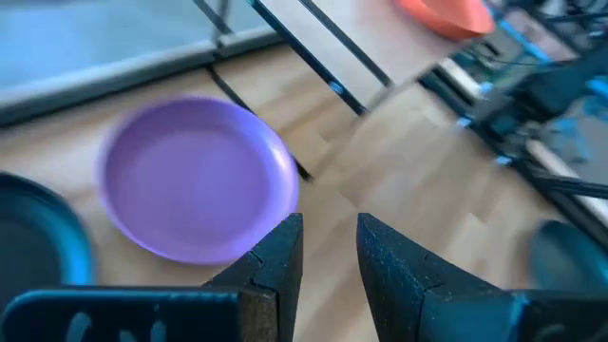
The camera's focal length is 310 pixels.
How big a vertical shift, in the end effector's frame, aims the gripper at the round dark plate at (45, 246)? 84 mm down
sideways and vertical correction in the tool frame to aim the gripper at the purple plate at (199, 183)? 126 mm left / 69 mm down
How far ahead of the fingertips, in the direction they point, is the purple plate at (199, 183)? About 213 mm
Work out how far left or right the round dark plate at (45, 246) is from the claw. 222 mm left
